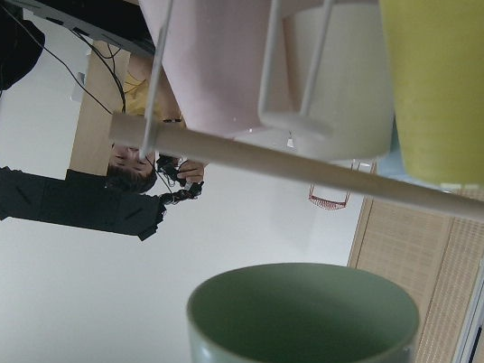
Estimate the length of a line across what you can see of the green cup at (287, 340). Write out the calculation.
Physical size ≈ 6.5 cm
Endpoints: (190, 340), (414, 340)
Apparent size = 414 − 190 = 224 px
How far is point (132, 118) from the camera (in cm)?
16.9
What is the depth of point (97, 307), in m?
2.611
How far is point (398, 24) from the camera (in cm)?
15.8
